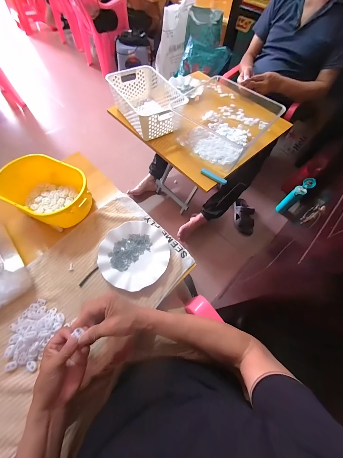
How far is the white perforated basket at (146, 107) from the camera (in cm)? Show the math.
Edges: (110, 73), (171, 132)
True span: about 34.9 cm
Apparent span = sqrt((171 - 110)^2 + (132 - 73)^2) = 85 px
Focal length: about 180 px
Distance = focal length * true span / apparent span = 180 * 34.9 / 85 = 73.9 cm
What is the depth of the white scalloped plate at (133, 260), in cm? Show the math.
Edges: (97, 256), (170, 256)
True span: about 19.6 cm
Apparent span = 170 - 97 = 73 px
Distance = focal length * true span / apparent span = 180 * 19.6 / 73 = 48.3 cm
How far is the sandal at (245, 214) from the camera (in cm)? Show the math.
Edges: (243, 199), (243, 235)
True span: about 22.9 cm
Apparent span = 235 - 199 = 36 px
Distance = focal length * true span / apparent span = 180 * 22.9 / 36 = 114.5 cm
